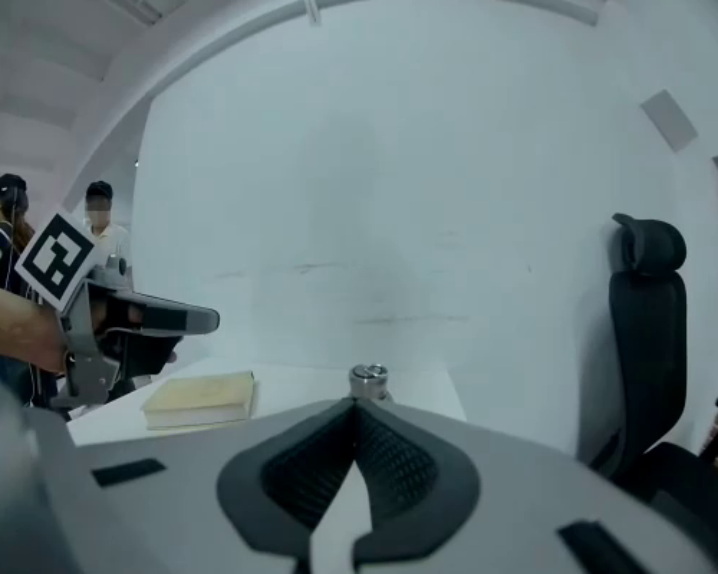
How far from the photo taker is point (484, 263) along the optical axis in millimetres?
492

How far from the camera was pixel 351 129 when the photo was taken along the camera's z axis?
533mm

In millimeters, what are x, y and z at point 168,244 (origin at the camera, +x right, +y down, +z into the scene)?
(-775, -178, 709)

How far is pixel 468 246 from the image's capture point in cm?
49.8

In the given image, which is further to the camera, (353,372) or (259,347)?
(259,347)

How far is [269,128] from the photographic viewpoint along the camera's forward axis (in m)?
0.581

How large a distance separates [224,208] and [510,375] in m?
0.996

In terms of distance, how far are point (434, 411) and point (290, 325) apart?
0.436 meters

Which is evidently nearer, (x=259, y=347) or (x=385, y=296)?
(x=385, y=296)

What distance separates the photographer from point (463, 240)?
500mm

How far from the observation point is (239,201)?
0.618 meters

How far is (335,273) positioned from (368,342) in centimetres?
20.3

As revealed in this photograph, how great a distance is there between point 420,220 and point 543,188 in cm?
35.3

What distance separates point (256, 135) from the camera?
0.592m

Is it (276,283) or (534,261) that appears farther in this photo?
(276,283)

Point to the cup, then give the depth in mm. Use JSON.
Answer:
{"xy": [369, 380], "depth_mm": 269}

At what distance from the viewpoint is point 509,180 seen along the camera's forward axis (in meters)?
0.463

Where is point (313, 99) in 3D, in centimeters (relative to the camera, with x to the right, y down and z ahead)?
(-13.7, -58.2, 54.6)
